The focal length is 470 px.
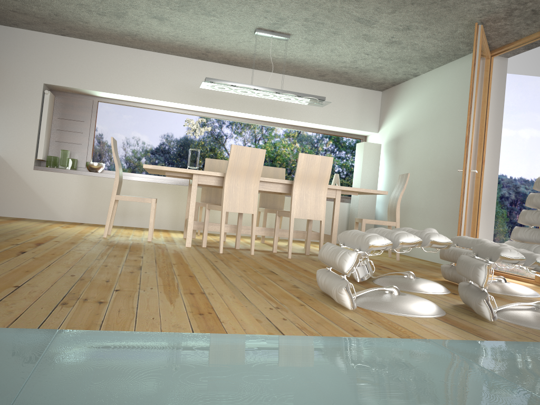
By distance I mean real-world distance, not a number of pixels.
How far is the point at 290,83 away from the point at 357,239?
4.85 m

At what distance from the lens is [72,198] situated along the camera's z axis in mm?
6228

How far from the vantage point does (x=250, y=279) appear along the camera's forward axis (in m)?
3.03

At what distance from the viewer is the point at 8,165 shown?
19.8 feet

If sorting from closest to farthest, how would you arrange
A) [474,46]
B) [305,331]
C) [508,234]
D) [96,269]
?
1. [305,331]
2. [96,269]
3. [474,46]
4. [508,234]

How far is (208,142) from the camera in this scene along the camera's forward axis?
23.4 ft

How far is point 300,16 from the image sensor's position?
4.80 meters

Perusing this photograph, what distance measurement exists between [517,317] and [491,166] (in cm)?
323

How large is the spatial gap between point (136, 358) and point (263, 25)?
441cm

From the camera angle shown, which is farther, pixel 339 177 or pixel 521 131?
pixel 521 131

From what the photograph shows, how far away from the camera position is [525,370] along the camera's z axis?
1653 mm

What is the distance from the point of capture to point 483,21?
4503 millimetres

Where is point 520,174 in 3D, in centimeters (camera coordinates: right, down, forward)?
(958, -52, 1787)

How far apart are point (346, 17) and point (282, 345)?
388 cm

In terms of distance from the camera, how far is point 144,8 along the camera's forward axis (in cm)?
500

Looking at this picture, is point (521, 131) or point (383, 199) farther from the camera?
point (521, 131)

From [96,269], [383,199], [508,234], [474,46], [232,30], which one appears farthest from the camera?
[508,234]

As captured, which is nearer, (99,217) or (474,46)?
(474,46)

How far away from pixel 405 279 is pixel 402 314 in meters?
0.99

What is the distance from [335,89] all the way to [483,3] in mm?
3187

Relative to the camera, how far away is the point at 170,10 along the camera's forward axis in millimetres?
4984

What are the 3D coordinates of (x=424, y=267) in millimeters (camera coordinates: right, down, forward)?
(1616, 826, 4880)

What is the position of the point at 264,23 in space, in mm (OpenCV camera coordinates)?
(-60, -1796, 5087)
